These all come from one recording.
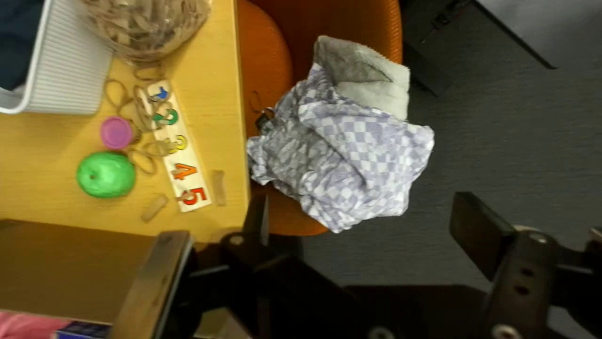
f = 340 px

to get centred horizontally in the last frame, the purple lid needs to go right.
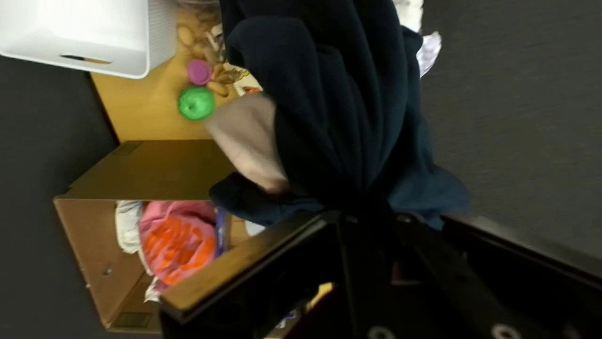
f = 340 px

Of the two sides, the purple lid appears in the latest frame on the left.
